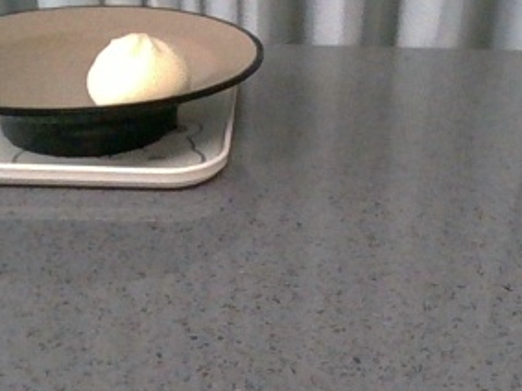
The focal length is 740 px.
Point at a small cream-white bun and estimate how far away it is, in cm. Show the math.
Pixel: (137, 67)
Edges: (89, 72), (184, 62)
Span in pixels = sqrt((184 - 89)^2 + (72 - 62)^2) = 96 px
Physical span: about 5.4 cm
Distance = focal length * physical span / span in pixels = 740 * 5.4 / 96 = 41.6 cm
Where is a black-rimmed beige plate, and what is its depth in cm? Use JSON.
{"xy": [17, 67], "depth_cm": 50.3}
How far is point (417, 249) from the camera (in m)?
0.362
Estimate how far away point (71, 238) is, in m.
0.362
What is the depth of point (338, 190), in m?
0.418
